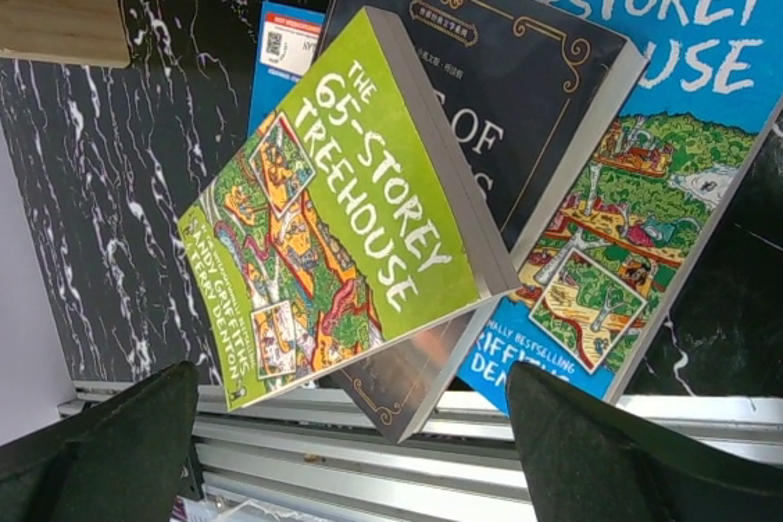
**Question:** To guide a person at the camera from the dark book at pixel 532,81 to the lime book at pixel 343,235, do I say go left or right?
**Answer:** left

**Question:** A bar sliding in from the right side of the image would reach which one last, the lime book at pixel 343,235 or the blue book at pixel 603,275?
**Answer:** the lime book

**Question:** To get the blue book at pixel 603,275 out of the picture by the longest sideways route, do I slide it left or right?
**Answer:** left

